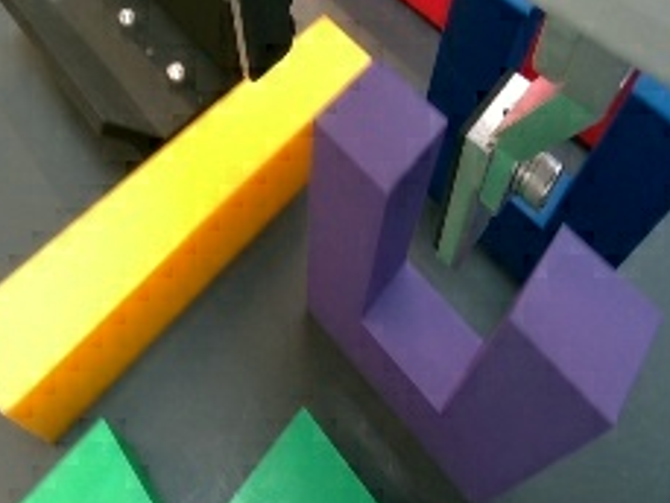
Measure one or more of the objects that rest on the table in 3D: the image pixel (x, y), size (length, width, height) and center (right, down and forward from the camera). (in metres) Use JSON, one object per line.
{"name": "purple U-shaped block", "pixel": [560, 369], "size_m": [0.096, 0.032, 0.100], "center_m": [0.036, 0.016, 0.170]}

